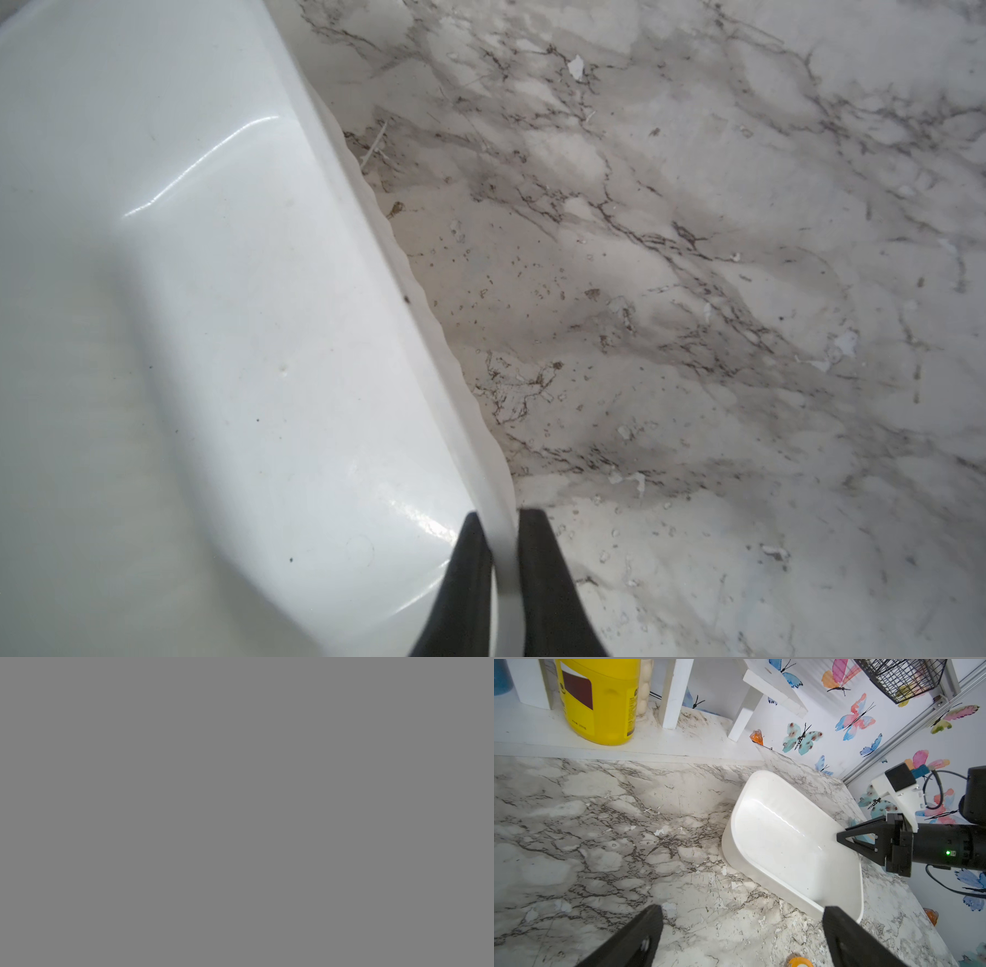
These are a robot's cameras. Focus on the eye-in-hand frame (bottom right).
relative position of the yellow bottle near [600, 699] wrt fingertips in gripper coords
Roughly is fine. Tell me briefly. It needs 151 mm to the left, 109 mm up and 154 mm forward.
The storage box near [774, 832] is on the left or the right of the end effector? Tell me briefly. Going by the photo, right.
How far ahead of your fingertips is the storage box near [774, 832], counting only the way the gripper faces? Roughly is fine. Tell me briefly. 211 mm along the approach axis.
